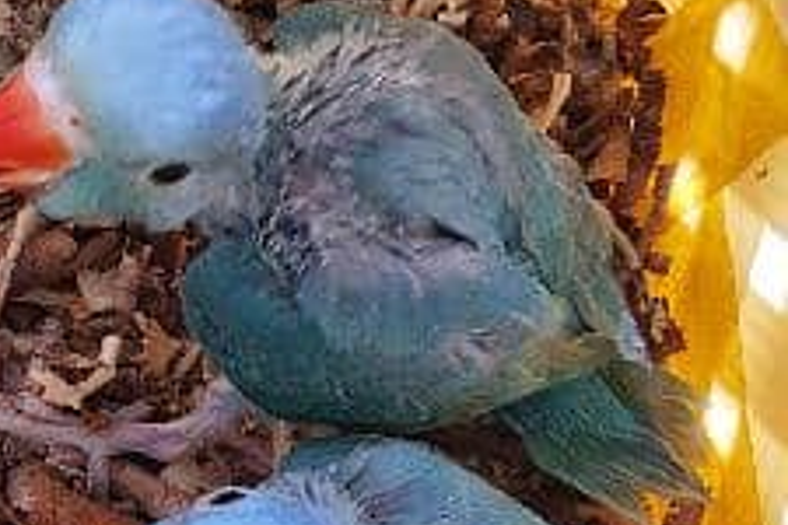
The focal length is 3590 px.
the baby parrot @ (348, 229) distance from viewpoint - 25.5 inches
